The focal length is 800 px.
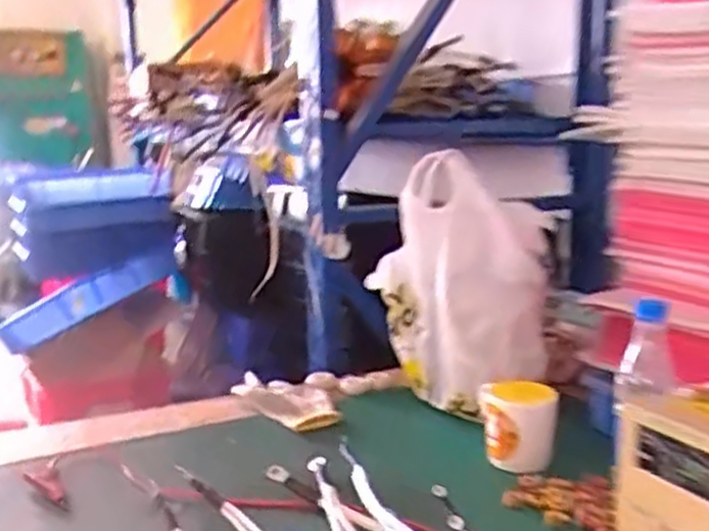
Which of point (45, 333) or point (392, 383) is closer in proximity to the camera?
point (392, 383)

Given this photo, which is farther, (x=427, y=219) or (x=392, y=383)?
(x=392, y=383)

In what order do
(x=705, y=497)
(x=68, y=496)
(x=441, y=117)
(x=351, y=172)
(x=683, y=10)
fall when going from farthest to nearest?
(x=351, y=172)
(x=441, y=117)
(x=683, y=10)
(x=68, y=496)
(x=705, y=497)

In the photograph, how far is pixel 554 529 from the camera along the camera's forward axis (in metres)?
0.857

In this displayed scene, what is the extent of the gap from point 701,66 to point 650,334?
398mm

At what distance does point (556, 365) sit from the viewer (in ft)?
4.194

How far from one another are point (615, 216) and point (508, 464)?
467 mm

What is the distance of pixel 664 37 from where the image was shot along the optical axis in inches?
42.41

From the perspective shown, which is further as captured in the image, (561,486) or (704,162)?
(704,162)

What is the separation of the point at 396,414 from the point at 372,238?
26.5 cm

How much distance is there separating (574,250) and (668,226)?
17.42 inches

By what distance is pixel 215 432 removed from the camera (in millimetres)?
1127

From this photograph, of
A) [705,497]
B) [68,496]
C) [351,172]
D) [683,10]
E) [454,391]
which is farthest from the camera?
[351,172]

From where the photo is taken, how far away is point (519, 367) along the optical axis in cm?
116.0

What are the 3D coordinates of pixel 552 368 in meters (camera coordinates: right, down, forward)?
(0.315, 0.164, 1.286)

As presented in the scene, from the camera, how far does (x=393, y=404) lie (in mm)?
1196

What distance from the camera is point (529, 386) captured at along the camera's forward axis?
101.6 cm

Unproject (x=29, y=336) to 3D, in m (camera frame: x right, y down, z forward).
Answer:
(-0.696, 0.152, 1.707)

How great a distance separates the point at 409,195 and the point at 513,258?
0.561 ft

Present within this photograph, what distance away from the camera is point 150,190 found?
7.014 ft

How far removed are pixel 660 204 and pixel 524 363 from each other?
0.965ft

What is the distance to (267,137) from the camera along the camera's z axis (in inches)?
60.86

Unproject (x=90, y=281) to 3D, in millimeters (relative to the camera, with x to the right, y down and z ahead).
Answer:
(-559, 33, 1692)
